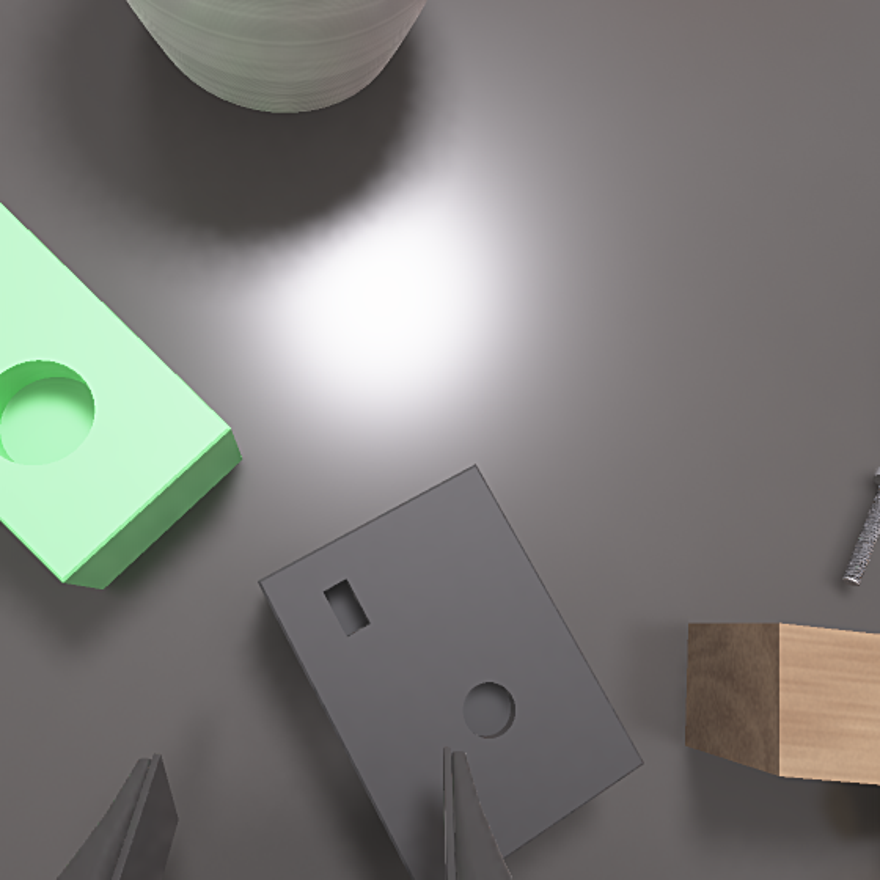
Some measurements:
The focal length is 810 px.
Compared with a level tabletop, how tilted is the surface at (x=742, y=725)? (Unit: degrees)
90

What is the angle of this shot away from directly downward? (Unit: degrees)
16

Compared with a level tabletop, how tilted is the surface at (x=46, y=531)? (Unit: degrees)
0

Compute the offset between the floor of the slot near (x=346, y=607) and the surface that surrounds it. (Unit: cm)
0.6

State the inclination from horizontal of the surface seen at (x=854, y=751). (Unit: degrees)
0

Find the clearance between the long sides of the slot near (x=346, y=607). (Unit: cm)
0.5

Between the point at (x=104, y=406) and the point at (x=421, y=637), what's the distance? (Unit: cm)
7.1

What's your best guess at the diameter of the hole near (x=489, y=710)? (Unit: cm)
1.0

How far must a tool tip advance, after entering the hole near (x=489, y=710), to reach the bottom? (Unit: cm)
0.4

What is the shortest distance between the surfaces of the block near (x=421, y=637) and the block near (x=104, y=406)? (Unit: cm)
2.3

